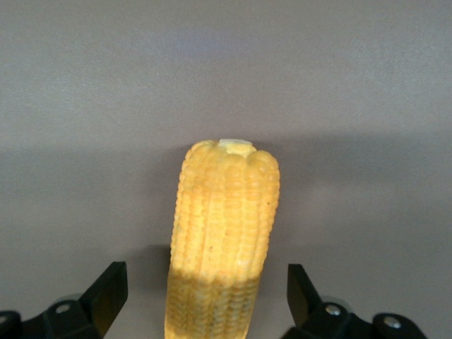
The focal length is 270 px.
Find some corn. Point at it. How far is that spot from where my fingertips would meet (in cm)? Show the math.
Where the fingertips would meet: pixel (209, 270), depth ~ 16.4 cm
Corn: pixel (228, 191), depth ~ 11.9 cm
Forward = object depth - fingertip depth = 11.9 - 16.4 = -4.5 cm
Right of the fingertips ~ 1.1 cm
Down from the fingertips ~ -5.1 cm
Straight-line distance = sqrt(forward**2 + right**2 + down**2) = sqrt((-4.5)**2 + 1.1**2 + (-5.1)**2) = 6.9 cm
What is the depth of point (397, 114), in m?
0.16
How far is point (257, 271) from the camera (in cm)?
13.3
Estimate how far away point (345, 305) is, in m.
0.18
